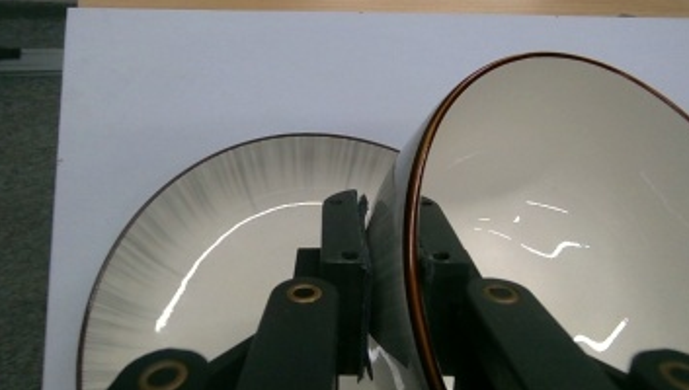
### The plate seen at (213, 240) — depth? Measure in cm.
The plate seen at (213, 240) lies at roughly 19.5 centimetres from the camera.

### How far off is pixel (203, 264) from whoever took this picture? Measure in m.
The estimated depth of pixel (203, 264) from the camera is 0.189 metres.

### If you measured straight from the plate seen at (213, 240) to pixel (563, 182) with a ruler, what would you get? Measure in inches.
The distance of the plate seen at (213, 240) from pixel (563, 182) is about 5.7 inches.

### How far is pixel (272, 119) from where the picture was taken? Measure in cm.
In this image, the depth of pixel (272, 119) is roughly 25.7 centimetres.

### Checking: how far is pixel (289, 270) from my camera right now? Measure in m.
The distance between the lens and pixel (289, 270) is 0.197 metres.

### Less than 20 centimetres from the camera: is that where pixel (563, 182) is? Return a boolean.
True

